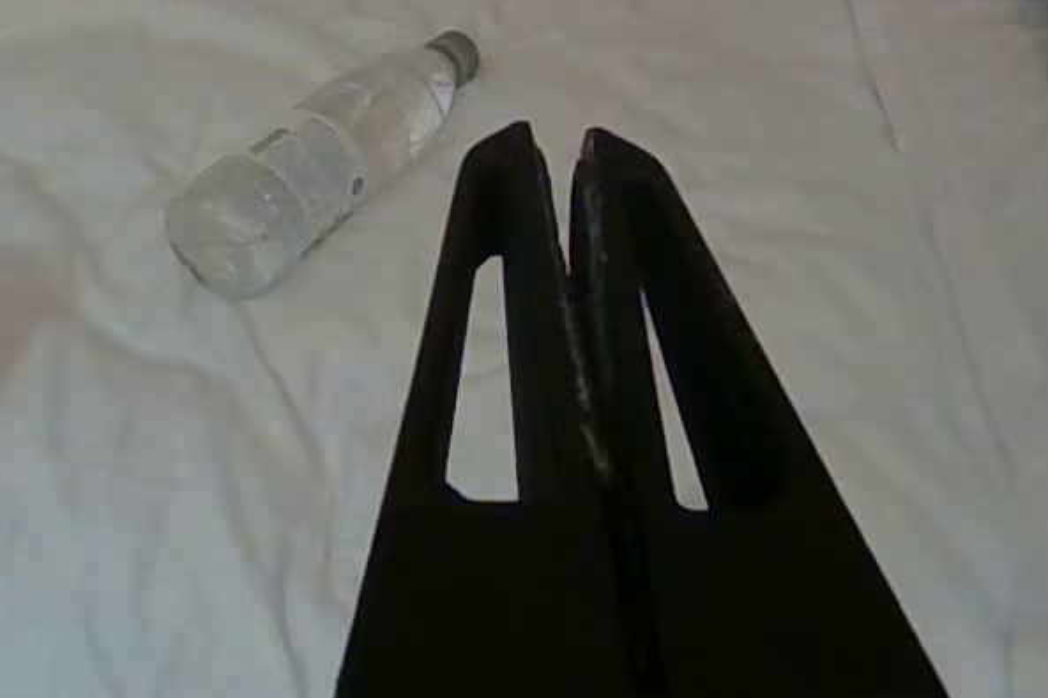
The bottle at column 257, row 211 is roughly 6.0 cm across.
